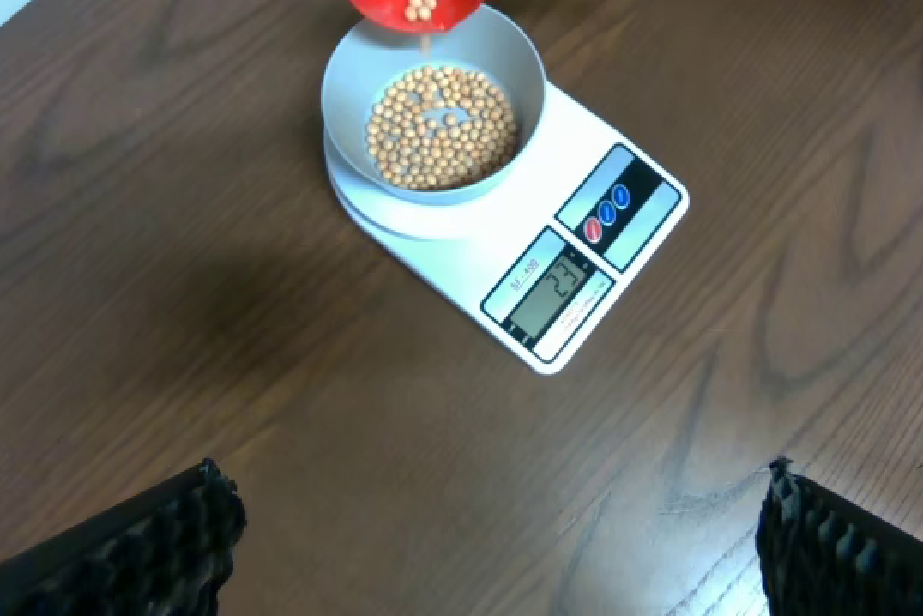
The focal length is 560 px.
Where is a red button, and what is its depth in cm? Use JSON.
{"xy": [592, 227], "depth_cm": 34.9}
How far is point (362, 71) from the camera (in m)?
0.320
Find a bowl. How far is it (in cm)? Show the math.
Location: (486, 47)
Edge pixels: (324, 122), (544, 95)
Span in pixels = sqrt((544 - 324)^2 + (122 - 95)^2) = 222 px
Physical span: about 12.0 cm
Distance = focal length * physical span / span in pixels = 560 * 12.0 / 222 = 30.3 cm
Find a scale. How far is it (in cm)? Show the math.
Location: (536, 253)
Edge pixels: (422, 277), (569, 97)
Span in pixels = sqrt((569 - 422)^2 + (277 - 97)^2) = 232 px
Physical span: about 15.2 cm
Distance = focal length * physical span / span in pixels = 560 * 15.2 / 232 = 36.7 cm
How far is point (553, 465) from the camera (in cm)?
33.5
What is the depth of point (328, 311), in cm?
35.5
